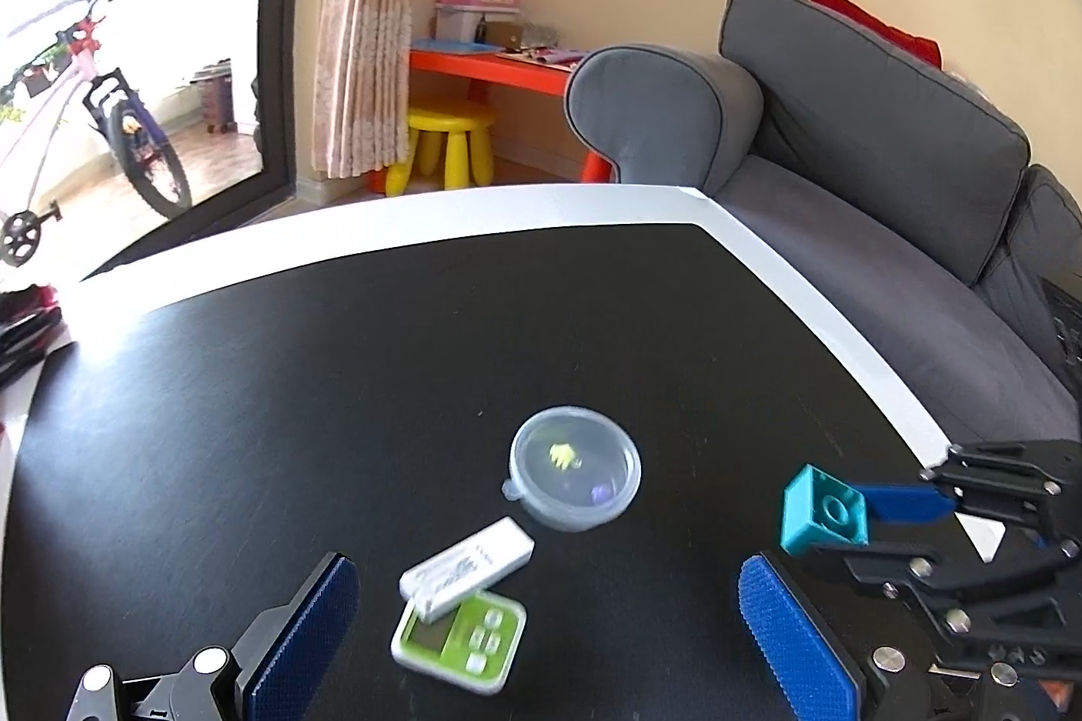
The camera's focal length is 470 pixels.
The plastic tub at pixel (576,468) is roughly six centimetres across.
From the viewpoint of this photo, the green timer at pixel (469,646) is seventeen centimetres away.
